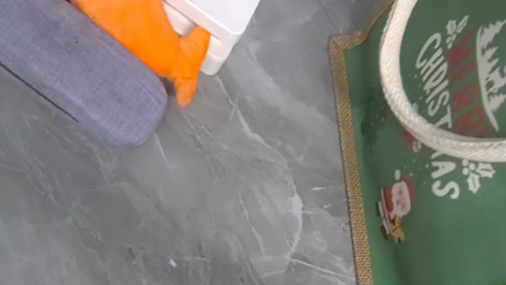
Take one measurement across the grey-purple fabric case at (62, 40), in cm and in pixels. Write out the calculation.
True span ~ 5.9 cm
Edges: (28, 85), (83, 14)
Span in the image = sqrt((83 - 28)**2 + (85 - 14)**2) = 90 px
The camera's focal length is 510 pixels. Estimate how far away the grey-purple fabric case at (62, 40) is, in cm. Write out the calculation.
Distance = focal length * true span / span in the image = 510 * 5.9 / 90 = 33.4 cm
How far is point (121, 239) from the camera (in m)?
0.348
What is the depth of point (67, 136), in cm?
35.6
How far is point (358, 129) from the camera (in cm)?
43.8
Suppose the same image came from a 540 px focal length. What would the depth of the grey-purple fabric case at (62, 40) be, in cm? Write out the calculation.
Distance = focal length * true span / span in the image = 540 * 5.9 / 90 = 35.4 cm
